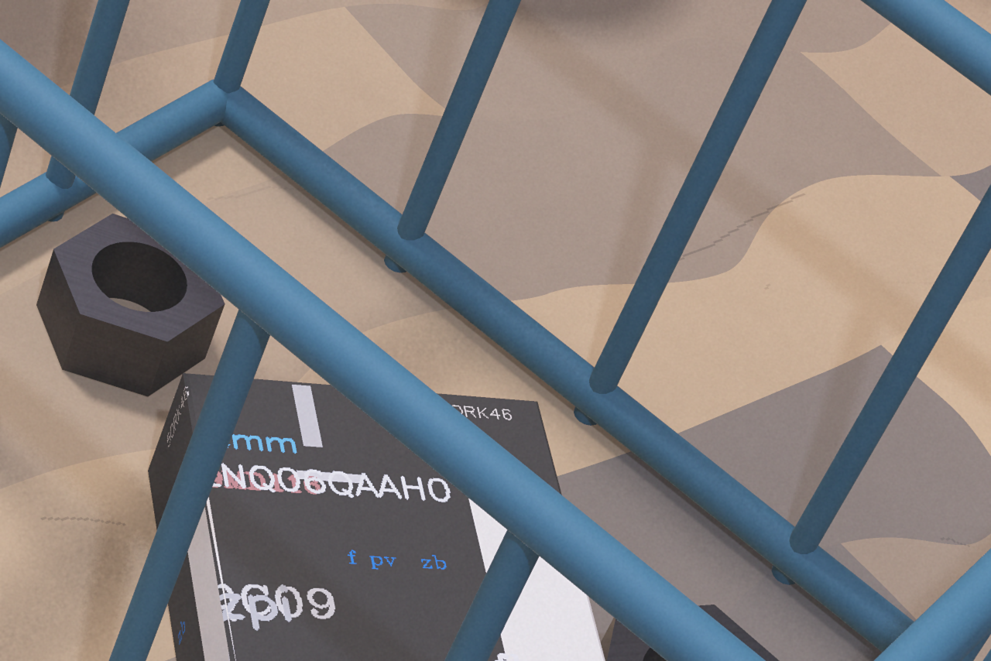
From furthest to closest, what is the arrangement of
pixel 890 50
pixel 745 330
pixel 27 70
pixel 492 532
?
pixel 890 50 > pixel 745 330 > pixel 492 532 > pixel 27 70

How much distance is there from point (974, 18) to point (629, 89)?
119 millimetres

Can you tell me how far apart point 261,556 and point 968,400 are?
0.212 metres

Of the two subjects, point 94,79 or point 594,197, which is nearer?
point 94,79

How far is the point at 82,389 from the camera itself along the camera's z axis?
2.194 ft

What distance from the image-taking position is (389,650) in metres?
0.604

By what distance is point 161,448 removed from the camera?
0.649 m

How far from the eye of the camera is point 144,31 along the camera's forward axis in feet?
2.476

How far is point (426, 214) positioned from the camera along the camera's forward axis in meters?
0.712

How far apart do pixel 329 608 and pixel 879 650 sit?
13.7 cm

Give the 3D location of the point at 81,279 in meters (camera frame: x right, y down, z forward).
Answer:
(-0.085, -0.010, 0.666)

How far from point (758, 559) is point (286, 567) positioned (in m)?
0.129

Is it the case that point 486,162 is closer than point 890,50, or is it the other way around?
point 486,162

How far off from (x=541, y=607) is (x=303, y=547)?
4.7 cm

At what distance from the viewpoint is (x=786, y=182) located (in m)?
0.791

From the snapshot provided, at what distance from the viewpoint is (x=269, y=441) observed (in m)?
0.632

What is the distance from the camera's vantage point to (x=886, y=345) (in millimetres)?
759

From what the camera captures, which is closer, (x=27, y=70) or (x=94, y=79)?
(x=27, y=70)

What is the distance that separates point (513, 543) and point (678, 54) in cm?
34.1

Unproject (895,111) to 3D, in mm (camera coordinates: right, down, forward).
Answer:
(101, -56, 825)

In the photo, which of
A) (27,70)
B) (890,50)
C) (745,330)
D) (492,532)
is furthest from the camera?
(890,50)

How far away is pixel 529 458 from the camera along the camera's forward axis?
25.63 inches

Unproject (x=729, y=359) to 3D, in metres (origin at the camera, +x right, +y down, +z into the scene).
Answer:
(0.053, 0.007, 0.739)
